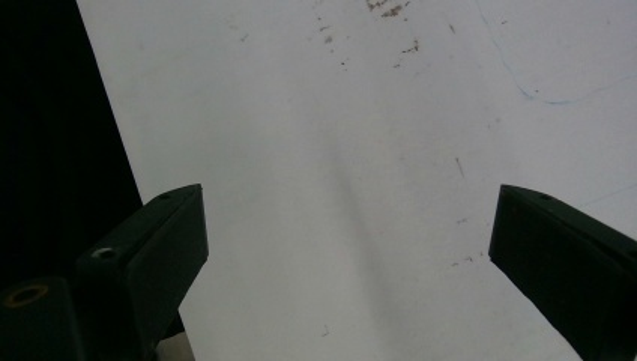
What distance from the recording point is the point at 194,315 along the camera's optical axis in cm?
24.6

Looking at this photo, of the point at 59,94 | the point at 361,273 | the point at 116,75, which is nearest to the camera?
the point at 361,273

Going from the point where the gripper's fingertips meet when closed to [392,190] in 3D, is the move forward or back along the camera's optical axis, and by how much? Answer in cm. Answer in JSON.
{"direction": "forward", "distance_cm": 13.0}

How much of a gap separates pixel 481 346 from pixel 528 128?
160 millimetres

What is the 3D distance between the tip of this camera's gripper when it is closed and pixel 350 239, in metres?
0.135

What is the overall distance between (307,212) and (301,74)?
0.107 metres

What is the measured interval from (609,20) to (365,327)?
28.8 centimetres

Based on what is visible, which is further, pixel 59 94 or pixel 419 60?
pixel 59 94

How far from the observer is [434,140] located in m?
0.243

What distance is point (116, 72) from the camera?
0.877 ft

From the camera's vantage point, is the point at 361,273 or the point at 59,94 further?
the point at 59,94

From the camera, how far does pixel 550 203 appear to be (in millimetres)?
82

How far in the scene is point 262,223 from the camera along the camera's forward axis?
0.813ft

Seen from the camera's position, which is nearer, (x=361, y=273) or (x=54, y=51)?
(x=361, y=273)

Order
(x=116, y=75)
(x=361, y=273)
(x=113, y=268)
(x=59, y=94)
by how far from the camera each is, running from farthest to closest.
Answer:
1. (x=59, y=94)
2. (x=116, y=75)
3. (x=361, y=273)
4. (x=113, y=268)

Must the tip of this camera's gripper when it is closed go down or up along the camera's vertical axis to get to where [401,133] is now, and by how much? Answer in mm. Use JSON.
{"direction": "up", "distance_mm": 42}

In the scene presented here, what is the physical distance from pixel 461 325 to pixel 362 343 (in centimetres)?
7.1

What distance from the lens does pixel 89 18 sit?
0.897 ft

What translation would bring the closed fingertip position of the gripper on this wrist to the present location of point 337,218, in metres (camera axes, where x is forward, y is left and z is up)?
(0.131, -0.005, -0.022)

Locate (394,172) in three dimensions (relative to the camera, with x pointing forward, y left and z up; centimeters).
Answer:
(24.3, -5.7, 0.6)

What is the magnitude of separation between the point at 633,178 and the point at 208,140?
312 millimetres

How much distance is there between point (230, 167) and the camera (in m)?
0.253

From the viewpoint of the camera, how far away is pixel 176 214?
79 millimetres

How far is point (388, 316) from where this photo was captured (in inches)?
9.24

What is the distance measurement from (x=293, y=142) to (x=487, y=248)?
0.162m

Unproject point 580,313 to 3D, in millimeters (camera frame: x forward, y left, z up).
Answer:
(69, -56, -28)

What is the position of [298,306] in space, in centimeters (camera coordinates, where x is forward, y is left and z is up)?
(24.0, 1.5, -9.3)
